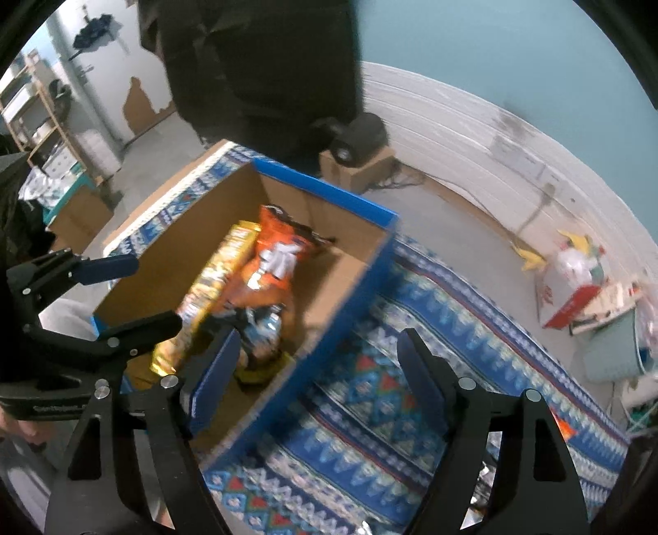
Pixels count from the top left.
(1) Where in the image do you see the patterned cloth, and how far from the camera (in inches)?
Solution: (370, 384), 10 inches
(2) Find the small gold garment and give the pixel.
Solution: not in the image
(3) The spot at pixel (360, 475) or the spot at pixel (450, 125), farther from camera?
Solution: the spot at pixel (450, 125)
